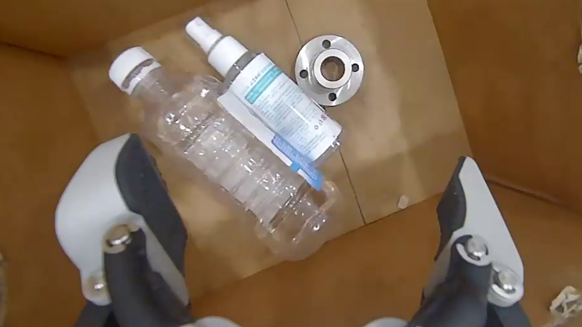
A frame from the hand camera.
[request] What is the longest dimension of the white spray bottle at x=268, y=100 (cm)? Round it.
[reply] 14 cm.
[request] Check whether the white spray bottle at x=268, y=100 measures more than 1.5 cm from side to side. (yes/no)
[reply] Yes.
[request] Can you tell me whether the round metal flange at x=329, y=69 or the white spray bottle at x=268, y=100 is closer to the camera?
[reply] The white spray bottle.
